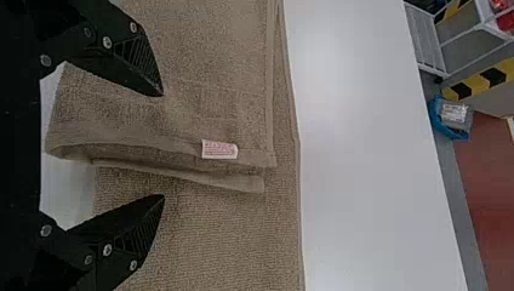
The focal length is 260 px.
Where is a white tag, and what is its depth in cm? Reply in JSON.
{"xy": [220, 149], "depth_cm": 21.4}
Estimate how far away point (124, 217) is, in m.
0.160
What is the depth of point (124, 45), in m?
0.143
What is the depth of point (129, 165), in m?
0.193
